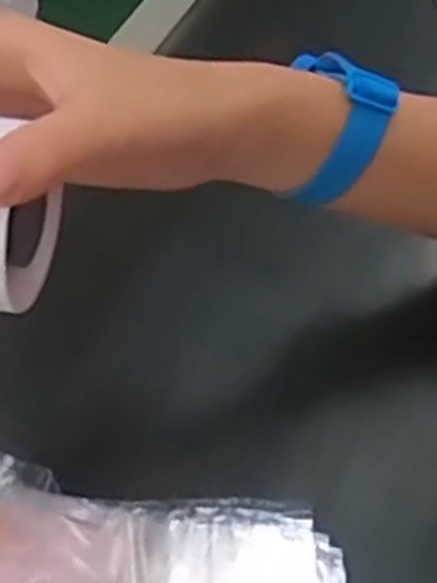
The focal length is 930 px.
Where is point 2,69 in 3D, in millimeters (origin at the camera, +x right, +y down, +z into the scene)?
(-69, -71, 297)

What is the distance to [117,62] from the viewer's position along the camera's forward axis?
30.3 cm

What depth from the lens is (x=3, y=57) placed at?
0.294 metres

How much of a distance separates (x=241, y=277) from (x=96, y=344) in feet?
0.271

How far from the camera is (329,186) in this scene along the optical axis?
14.61 inches

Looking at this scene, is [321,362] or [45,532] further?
[321,362]

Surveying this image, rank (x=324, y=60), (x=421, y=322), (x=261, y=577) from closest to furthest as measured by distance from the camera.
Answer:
(x=324, y=60)
(x=261, y=577)
(x=421, y=322)

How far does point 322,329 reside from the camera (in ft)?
1.610

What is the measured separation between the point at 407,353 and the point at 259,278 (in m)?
0.087

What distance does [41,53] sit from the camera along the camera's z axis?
0.964 feet

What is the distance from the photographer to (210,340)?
49.3 centimetres

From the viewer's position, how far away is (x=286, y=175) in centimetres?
35.9

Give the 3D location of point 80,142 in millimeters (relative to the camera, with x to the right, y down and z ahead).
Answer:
(-40, -43, 267)

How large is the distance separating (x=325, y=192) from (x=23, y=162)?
155 mm

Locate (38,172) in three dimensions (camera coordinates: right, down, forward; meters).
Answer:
(-0.049, -0.033, 0.256)

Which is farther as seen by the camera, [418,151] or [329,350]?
[329,350]

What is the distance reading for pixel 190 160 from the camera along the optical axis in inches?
12.69

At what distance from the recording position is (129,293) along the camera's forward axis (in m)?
0.483

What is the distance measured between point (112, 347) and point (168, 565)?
125mm

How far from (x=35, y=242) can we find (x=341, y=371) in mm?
243

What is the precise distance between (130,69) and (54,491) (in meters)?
0.205

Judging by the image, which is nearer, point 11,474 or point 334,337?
point 11,474

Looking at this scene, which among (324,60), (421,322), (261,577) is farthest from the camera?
(421,322)
